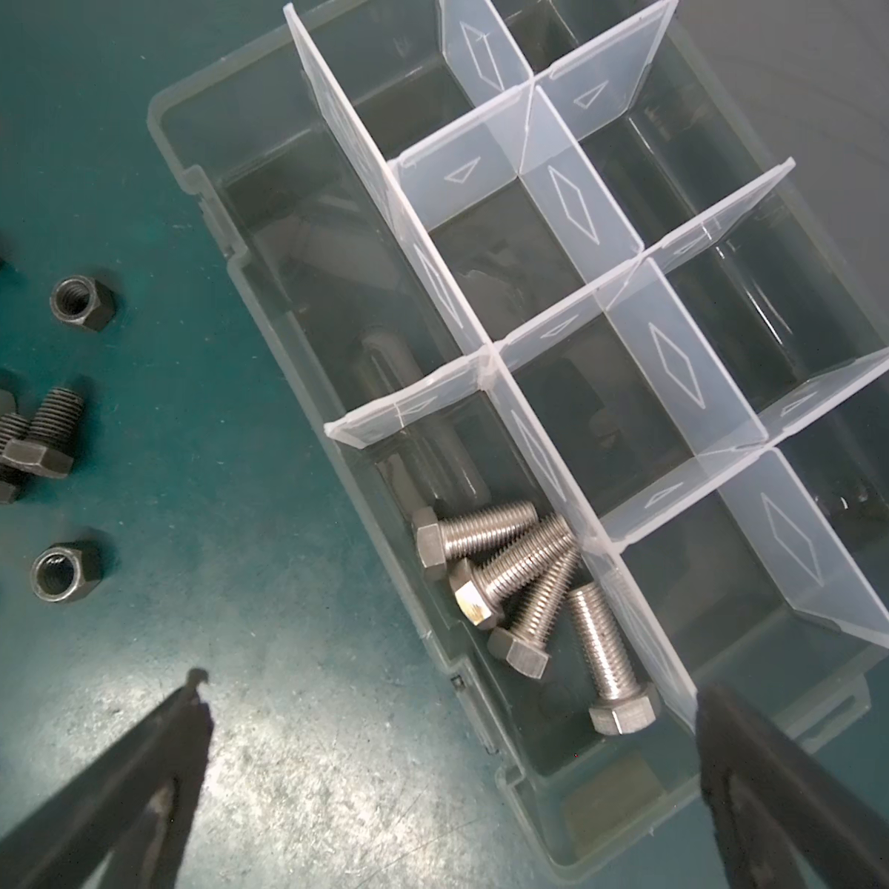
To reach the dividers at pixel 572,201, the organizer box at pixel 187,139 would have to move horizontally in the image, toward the right.
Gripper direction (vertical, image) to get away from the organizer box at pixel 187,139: down.
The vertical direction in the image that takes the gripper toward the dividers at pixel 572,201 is up.
